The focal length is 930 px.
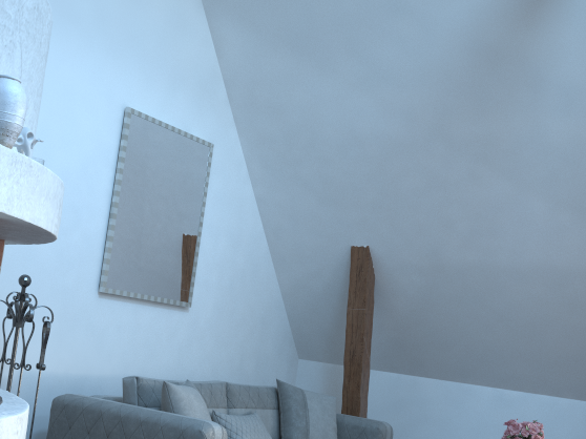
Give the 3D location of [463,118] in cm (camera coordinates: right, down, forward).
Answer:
(109, -64, 612)

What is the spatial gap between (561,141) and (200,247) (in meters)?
2.53

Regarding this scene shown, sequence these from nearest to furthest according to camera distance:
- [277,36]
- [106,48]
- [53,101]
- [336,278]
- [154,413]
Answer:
1. [154,413]
2. [53,101]
3. [106,48]
4. [277,36]
5. [336,278]

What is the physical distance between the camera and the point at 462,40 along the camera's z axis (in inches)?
230

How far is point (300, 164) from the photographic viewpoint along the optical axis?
692 cm

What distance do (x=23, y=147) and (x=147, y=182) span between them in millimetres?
2760

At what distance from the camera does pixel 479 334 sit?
696 cm

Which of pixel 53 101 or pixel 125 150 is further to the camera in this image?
pixel 125 150

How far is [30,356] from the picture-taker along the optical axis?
17.3 ft

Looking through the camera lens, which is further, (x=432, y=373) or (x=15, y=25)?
(x=432, y=373)

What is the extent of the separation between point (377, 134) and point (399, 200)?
0.51 m

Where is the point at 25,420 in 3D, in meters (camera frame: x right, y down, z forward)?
(-1.07, 0.81, 3.63)

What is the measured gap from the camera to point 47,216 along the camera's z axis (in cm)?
354

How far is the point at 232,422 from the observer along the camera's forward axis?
5671 mm

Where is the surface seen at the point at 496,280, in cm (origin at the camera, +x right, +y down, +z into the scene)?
(142, 44, 665)

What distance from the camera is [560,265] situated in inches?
250

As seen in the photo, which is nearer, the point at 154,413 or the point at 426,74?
the point at 154,413

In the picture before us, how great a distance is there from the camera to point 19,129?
316cm

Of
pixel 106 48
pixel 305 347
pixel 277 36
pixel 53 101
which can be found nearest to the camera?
pixel 53 101

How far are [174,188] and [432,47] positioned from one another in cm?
191

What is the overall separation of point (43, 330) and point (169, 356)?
1665 mm

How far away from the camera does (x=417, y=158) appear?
21.1 feet

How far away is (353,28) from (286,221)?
5.66 ft
